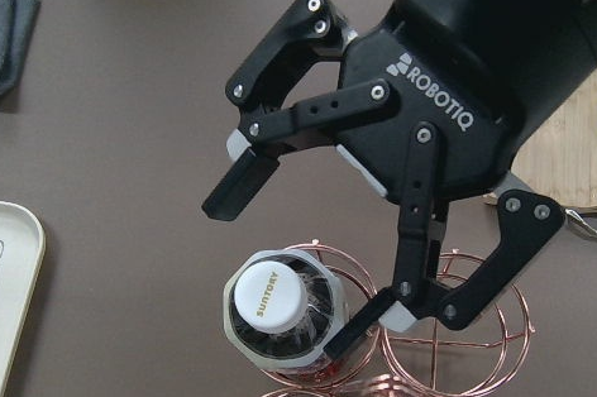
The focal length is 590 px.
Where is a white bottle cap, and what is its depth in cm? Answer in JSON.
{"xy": [270, 292], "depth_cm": 25.8}
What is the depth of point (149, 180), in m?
0.489
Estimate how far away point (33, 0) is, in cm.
51.7
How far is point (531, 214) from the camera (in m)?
0.189
